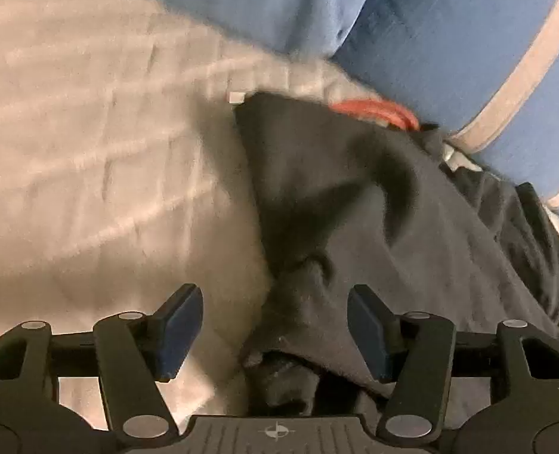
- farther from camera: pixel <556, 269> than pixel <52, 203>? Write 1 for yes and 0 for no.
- 1
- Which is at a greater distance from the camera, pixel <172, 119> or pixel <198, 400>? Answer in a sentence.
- My answer is pixel <172, 119>.
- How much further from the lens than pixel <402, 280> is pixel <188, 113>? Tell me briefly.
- Looks like 4cm.
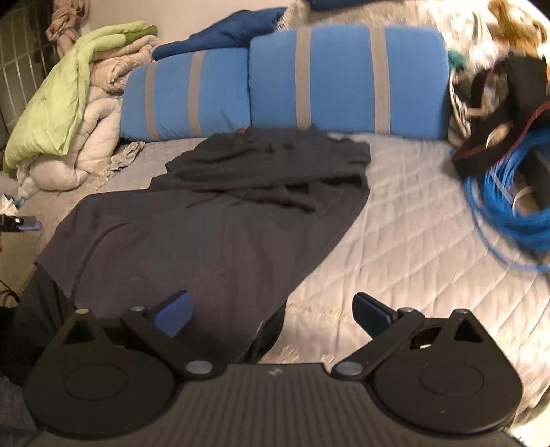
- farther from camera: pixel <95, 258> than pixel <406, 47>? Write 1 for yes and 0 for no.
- 0
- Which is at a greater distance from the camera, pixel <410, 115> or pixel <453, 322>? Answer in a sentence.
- My answer is pixel <410, 115>.
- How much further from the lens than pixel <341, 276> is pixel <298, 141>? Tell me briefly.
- Looks like 26cm.
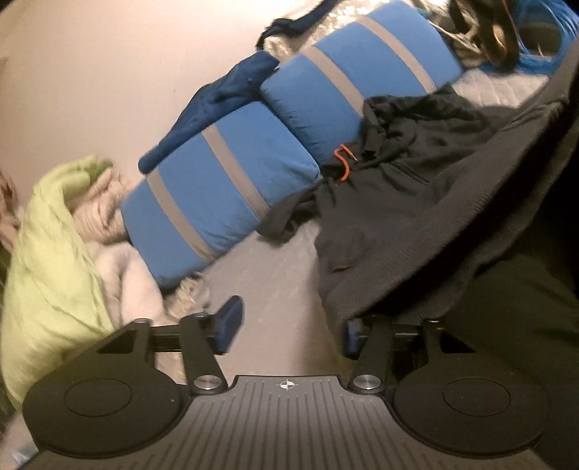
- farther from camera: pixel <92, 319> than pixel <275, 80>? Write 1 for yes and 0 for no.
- 0
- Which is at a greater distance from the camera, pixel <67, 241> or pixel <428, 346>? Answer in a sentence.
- My answer is pixel <67, 241>.
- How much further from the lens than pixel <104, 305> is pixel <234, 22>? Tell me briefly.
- Looks like 29cm.
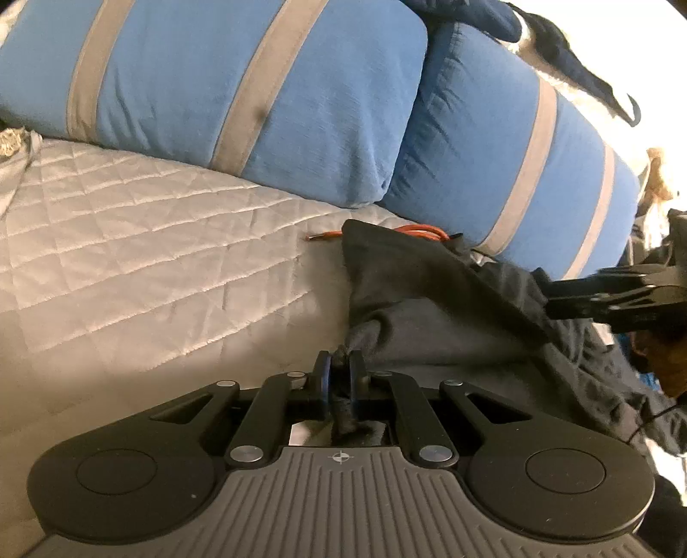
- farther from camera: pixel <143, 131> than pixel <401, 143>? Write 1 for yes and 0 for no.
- 0
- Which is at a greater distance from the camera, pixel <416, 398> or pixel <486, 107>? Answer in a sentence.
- My answer is pixel <486, 107>.
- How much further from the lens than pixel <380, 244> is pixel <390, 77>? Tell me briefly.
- Looks like 6cm.
